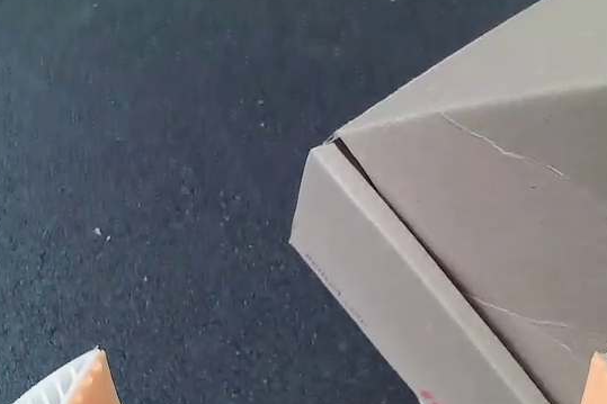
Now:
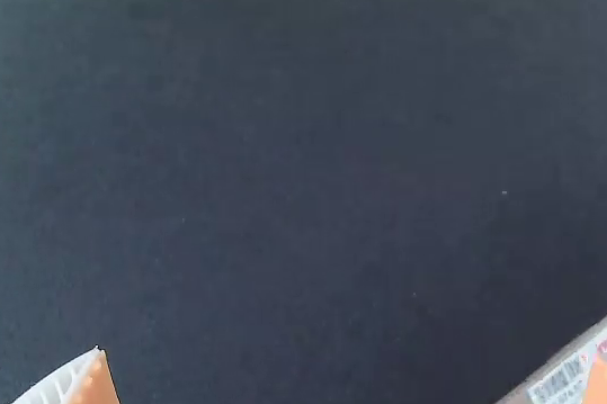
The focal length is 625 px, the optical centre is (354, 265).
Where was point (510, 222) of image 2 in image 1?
out of view
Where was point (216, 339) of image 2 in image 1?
[173, 29]
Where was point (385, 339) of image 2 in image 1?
[375, 19]
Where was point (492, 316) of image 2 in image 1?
[496, 6]
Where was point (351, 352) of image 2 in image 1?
[336, 32]
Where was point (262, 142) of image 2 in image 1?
out of view
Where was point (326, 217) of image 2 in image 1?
out of view
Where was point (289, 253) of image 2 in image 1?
out of view
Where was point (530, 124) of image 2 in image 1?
out of view
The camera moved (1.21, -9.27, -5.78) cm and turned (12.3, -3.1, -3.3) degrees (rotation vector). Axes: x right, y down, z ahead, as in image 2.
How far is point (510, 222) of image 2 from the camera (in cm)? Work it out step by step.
Same point in image 1: out of view, so can't triangulate
Depth by eye ≈ 38.1 cm
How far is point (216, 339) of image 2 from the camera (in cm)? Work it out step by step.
Same point in image 1: (173, 29)
Lens distortion: too large to triangulate
Depth by eye ≈ 32.6 cm
